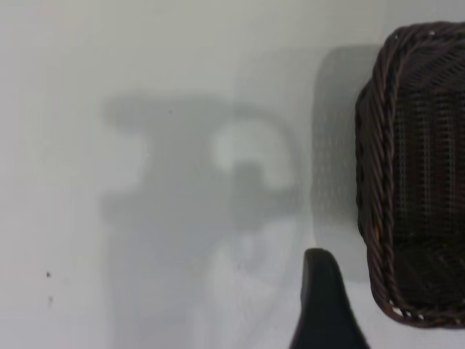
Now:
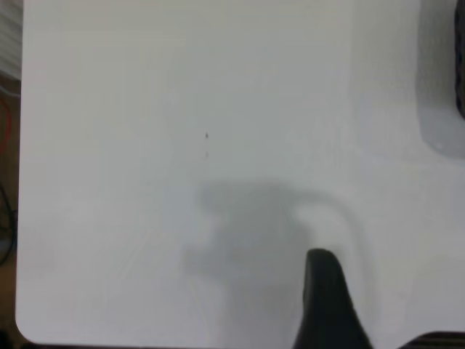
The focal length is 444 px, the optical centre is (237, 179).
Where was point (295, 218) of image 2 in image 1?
out of view
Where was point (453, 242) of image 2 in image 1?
out of view
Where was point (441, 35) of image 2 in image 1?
[339, 135]
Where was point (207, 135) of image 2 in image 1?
[49, 272]
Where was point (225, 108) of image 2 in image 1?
[72, 234]
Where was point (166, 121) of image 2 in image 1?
out of view
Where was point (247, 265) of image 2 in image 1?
out of view
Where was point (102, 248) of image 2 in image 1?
out of view
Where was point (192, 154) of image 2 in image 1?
[28, 299]
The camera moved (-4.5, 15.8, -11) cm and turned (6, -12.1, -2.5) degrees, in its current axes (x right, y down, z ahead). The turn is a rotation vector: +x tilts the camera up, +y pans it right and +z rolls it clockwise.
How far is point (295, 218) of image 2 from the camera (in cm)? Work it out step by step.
Match in image 1: out of view, so can't triangulate
Depth by eye ≈ 47.6 cm
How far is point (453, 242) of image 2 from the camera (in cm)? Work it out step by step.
Match in image 1: out of view, so can't triangulate
Depth by eye ≈ 46.2 cm
